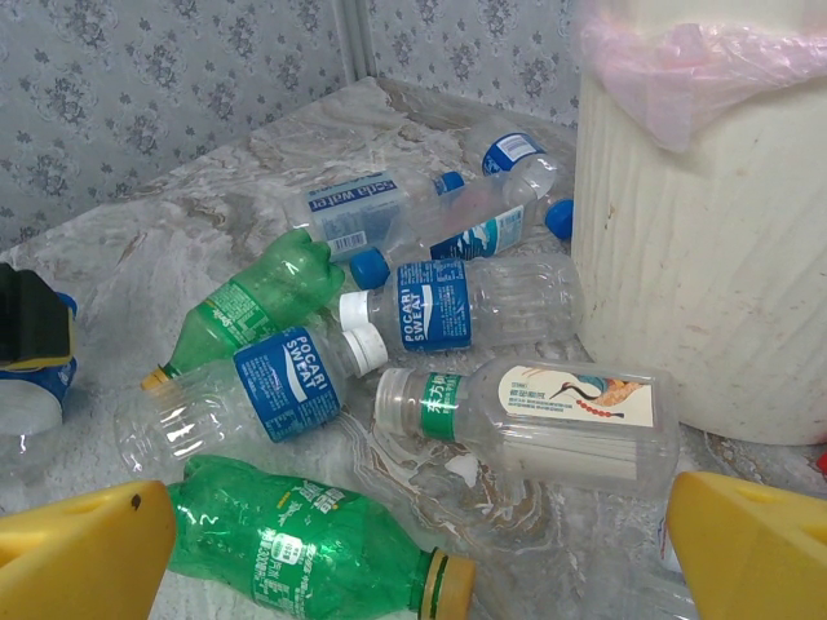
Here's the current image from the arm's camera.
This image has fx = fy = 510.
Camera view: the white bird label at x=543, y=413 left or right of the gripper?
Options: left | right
right
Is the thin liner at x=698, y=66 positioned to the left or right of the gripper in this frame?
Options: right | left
right
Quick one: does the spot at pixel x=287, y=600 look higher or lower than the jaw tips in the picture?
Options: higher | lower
lower
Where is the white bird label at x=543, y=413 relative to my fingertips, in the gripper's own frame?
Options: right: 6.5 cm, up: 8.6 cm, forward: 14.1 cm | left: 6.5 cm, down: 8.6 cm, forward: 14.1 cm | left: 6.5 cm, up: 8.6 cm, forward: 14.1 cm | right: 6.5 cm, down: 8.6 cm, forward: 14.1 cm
right: 6.5 cm, down: 8.6 cm, forward: 14.1 cm
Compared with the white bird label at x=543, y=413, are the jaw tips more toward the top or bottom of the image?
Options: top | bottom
bottom
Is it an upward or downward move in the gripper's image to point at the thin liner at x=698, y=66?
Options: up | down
up
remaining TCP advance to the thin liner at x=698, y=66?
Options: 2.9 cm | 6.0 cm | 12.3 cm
12.3 cm
